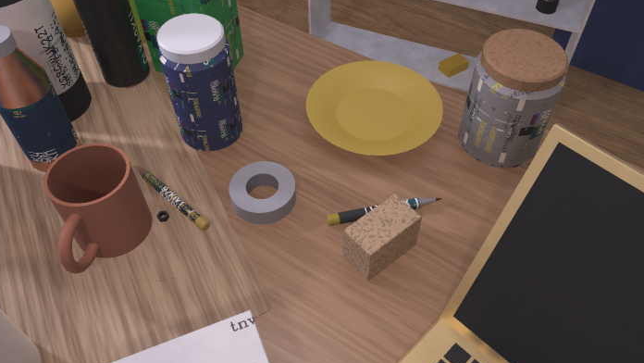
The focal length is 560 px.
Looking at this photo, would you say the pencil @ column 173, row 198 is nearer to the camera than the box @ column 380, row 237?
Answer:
No.
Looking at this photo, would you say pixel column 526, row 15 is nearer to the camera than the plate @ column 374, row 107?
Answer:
No.
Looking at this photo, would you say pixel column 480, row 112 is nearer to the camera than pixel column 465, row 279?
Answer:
No.
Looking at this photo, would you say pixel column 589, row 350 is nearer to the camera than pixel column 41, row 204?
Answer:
Yes.
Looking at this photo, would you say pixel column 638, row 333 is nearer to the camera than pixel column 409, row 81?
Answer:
Yes.
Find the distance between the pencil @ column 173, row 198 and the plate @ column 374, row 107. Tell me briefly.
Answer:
Looks like 24.3 centimeters.
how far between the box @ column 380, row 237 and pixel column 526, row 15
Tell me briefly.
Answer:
They're about 138.1 centimeters apart.
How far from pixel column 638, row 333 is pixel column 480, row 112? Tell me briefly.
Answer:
Estimated: 25.1 centimeters.
